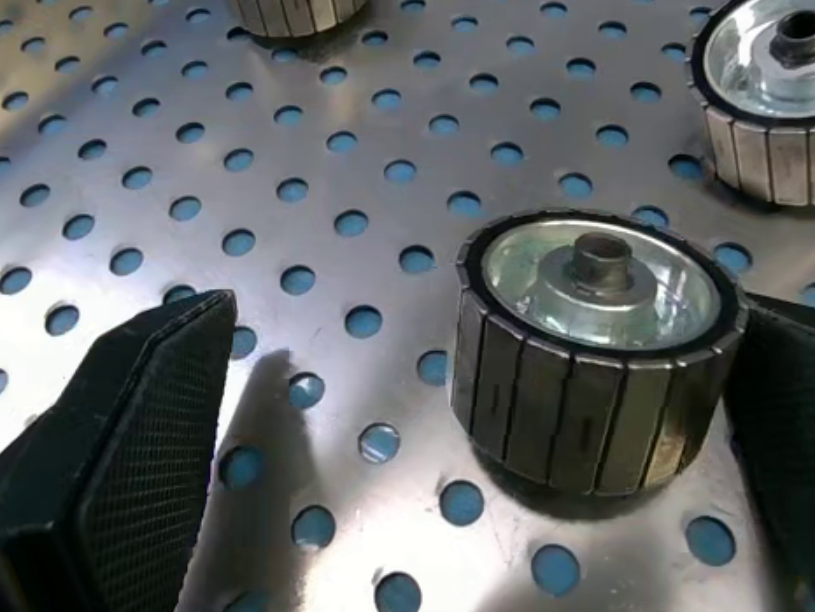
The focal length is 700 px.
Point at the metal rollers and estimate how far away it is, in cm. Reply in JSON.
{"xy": [595, 346], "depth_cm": 7.8}
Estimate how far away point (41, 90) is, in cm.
16.2
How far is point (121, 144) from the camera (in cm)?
14.9
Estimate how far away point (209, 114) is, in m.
0.15
